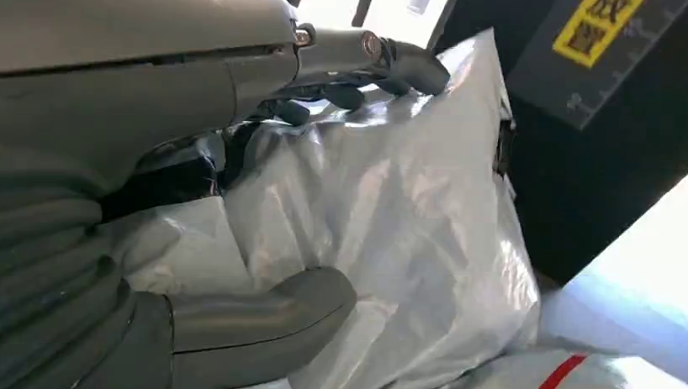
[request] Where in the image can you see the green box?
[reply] Not in the image.
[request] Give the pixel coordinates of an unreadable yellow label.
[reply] (x=605, y=23)
